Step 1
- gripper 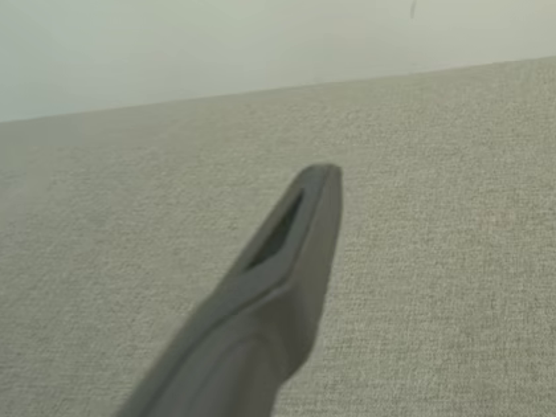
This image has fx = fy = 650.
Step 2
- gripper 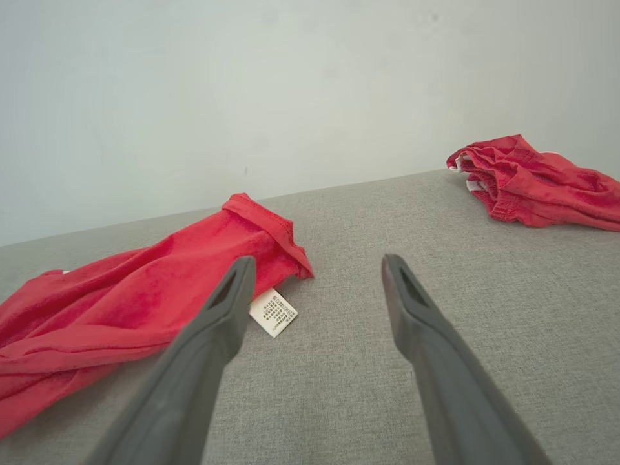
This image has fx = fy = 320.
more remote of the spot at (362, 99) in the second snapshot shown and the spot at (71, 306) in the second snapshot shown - The spot at (362, 99) in the second snapshot shown.
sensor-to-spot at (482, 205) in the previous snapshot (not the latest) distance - 29.4cm.
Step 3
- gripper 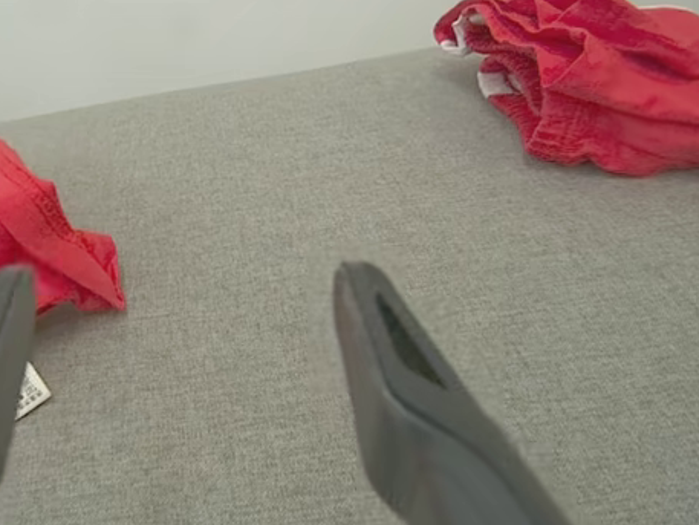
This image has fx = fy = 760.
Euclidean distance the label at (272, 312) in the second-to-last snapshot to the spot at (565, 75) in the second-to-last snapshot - 65.8cm.
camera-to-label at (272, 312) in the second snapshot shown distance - 23.8cm.
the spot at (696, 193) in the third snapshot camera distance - 32.1cm.
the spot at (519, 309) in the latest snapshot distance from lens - 26.4cm.
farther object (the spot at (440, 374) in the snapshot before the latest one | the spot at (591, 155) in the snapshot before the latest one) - The spot at (591, 155) in the snapshot before the latest one.
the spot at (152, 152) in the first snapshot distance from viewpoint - 46.1cm.
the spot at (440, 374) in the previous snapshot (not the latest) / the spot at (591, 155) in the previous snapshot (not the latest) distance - 76.9cm.
